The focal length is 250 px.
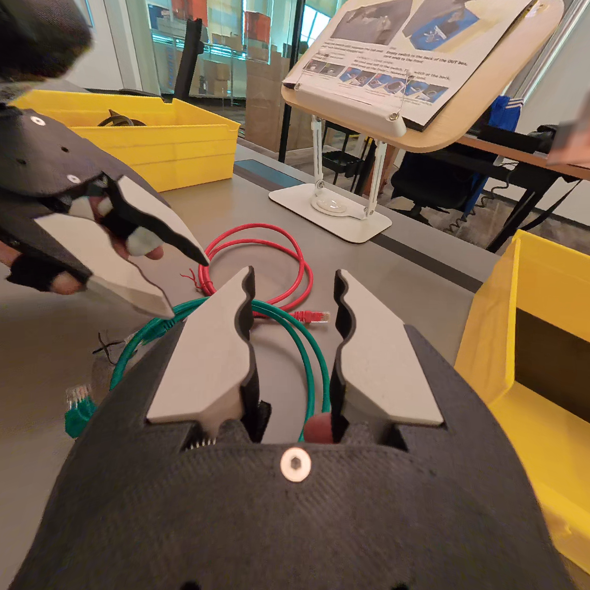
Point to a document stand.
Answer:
[332,210]

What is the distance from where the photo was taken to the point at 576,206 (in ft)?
10.274

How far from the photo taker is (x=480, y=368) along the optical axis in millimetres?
183

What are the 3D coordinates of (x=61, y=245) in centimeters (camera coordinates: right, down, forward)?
(-13.8, -3.0, 14.7)

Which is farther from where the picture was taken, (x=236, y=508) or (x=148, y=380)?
(x=148, y=380)

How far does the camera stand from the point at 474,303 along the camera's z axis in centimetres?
33.7

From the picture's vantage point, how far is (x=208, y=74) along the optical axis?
444.8 centimetres

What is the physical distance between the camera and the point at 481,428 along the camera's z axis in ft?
0.198

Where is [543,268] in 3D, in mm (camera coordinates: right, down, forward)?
(312, -34, 310)

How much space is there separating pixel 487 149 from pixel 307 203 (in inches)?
49.06

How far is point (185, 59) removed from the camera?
4.238 feet

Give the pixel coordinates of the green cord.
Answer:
[306,351]

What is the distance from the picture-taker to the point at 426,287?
1.200ft

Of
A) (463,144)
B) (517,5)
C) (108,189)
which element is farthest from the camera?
(463,144)

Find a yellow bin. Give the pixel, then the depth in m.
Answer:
(159, 150), 0.391 m

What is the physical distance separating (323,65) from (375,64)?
0.094m

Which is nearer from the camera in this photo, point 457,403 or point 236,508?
point 236,508

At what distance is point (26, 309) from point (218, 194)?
13.19 inches

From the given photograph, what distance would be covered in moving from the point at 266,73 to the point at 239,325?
12.371 feet

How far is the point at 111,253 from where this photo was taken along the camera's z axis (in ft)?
0.544
